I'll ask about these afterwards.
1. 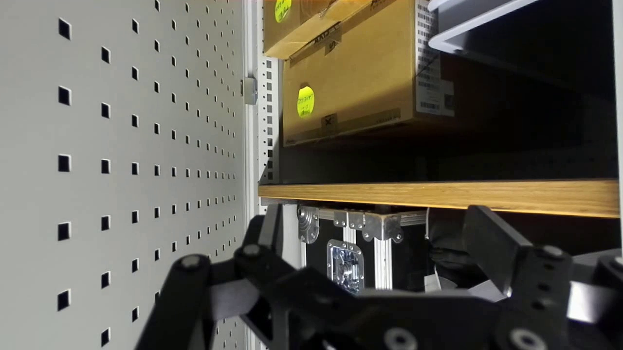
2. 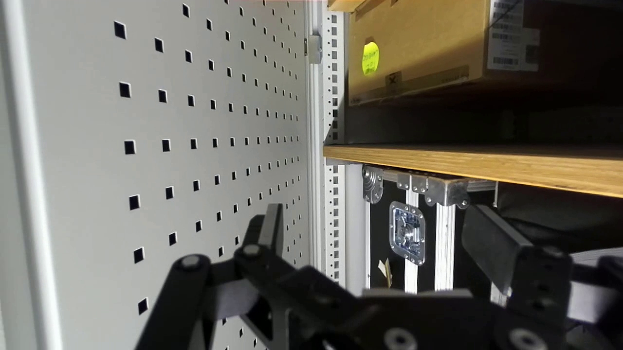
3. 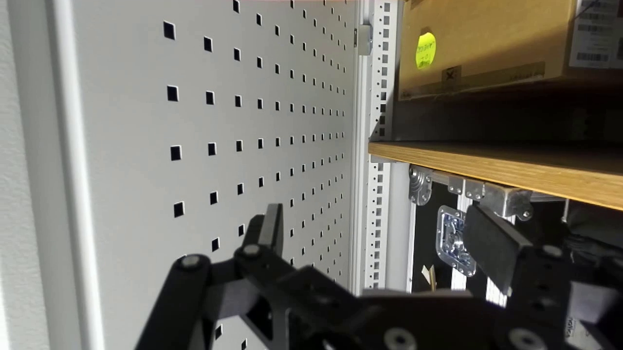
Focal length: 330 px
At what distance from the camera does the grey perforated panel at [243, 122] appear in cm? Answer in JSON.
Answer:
{"estimate_cm": 29.2}
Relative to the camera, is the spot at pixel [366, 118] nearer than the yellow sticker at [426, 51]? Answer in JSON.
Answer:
{"estimate": false}
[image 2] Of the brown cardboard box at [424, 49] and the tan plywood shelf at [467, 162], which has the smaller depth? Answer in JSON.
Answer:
{"estimate": "tan plywood shelf"}
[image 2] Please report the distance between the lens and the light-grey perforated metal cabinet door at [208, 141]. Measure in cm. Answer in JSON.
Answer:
{"estimate_cm": 32.4}
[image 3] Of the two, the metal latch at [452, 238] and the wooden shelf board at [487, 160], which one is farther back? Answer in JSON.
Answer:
{"estimate": "metal latch"}
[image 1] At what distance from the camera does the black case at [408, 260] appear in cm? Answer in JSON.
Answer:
{"estimate_cm": 54.9}
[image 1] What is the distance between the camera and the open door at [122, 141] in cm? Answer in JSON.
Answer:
{"estimate_cm": 24.5}
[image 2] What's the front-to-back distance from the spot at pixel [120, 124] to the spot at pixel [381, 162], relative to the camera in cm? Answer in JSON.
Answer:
{"estimate_cm": 28.8}
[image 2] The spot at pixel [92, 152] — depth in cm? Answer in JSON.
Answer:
{"estimate_cm": 19.5}
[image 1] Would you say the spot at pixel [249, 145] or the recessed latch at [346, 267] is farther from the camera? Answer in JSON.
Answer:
{"estimate": "spot at pixel [249, 145]"}
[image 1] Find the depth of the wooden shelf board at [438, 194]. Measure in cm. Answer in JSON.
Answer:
{"estimate_cm": 33.0}
